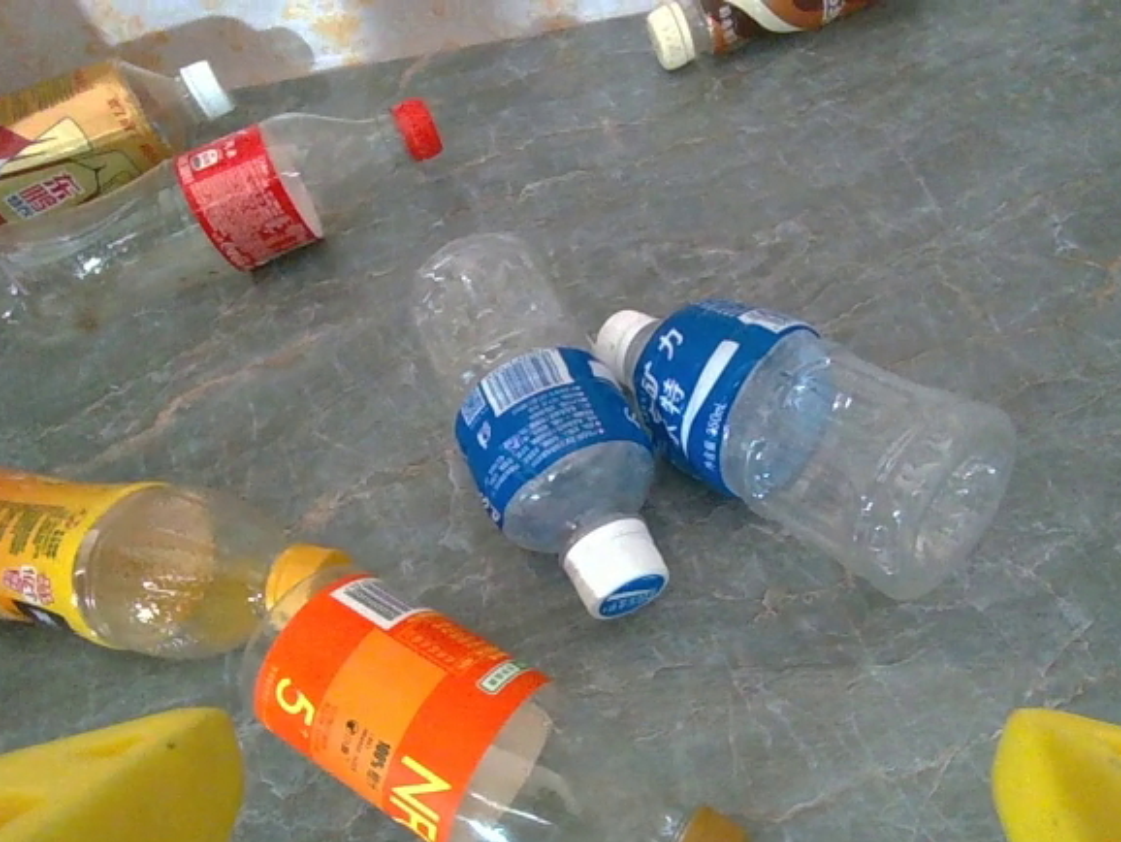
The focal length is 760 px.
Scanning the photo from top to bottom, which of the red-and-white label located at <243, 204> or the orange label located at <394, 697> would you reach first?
The red-and-white label
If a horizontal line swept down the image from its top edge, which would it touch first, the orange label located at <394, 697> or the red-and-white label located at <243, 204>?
The red-and-white label
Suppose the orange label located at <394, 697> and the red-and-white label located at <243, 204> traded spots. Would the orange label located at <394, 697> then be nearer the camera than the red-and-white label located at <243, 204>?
No
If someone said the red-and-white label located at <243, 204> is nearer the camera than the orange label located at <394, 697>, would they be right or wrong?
Wrong
